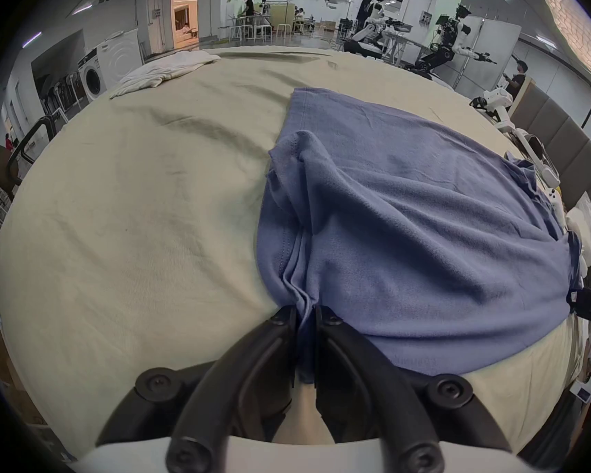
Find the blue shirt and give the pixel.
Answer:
(406,219)

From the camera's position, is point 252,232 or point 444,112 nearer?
point 252,232

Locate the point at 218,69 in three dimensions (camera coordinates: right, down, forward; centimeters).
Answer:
(-17.2, -34.8, 29.2)

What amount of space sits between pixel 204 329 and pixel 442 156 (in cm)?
32.9

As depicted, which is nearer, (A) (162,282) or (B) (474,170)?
(A) (162,282)

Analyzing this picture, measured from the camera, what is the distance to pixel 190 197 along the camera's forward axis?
129 mm

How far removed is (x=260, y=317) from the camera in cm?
10.0

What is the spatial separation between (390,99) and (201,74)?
1.249ft

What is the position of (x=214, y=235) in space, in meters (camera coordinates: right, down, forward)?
(-0.051, 0.000, 0.117)

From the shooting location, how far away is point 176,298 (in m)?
0.097

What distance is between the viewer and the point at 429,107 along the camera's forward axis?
0.929 feet

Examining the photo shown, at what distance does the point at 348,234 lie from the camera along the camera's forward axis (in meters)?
0.149

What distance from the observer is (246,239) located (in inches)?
4.73

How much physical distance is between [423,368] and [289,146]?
219 mm

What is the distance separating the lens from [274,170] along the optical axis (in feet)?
0.520

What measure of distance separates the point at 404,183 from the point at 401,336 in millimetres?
148

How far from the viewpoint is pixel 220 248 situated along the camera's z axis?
11.4cm

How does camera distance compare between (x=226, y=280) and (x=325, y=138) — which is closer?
(x=226, y=280)
